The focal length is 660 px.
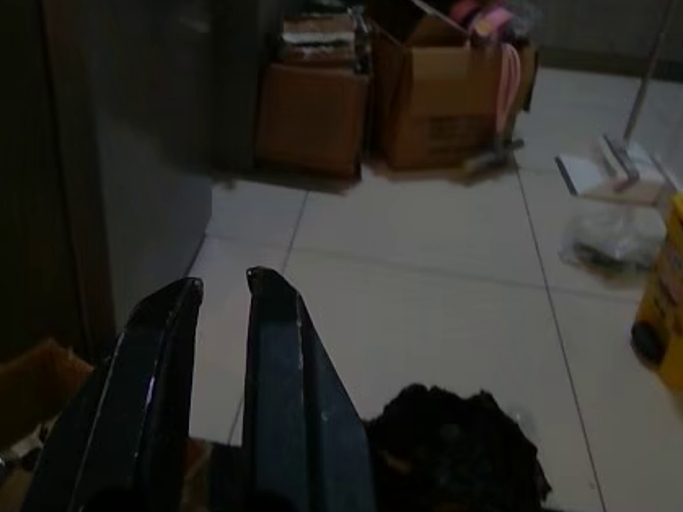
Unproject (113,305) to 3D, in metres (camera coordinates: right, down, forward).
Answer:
(-0.345, 0.075, 0.976)

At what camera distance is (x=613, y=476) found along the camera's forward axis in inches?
43.02

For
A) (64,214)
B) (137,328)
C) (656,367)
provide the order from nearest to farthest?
(137,328) < (64,214) < (656,367)

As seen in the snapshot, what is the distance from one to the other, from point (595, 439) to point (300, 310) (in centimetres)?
118.2

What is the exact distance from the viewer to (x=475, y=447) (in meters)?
1.01

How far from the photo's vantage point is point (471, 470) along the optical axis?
0.96 m

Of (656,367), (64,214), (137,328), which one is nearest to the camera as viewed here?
(137,328)

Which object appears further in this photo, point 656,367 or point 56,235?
point 656,367

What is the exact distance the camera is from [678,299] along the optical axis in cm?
123.8

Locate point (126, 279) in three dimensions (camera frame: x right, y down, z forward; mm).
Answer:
(-335, 37, 1006)

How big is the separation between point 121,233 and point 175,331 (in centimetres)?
91.5

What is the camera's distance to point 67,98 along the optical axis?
79.3cm

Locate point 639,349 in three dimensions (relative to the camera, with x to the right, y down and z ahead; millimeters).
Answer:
(573, 178, 1341)

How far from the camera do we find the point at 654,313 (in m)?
1.33

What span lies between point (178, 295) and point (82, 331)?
100.4 cm

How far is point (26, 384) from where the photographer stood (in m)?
0.90

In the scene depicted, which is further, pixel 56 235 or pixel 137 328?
pixel 56 235

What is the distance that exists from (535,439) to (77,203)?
817 millimetres

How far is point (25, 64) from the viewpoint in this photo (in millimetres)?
775

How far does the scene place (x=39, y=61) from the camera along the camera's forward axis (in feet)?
2.52

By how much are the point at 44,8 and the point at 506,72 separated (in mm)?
1307

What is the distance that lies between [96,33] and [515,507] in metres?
0.82
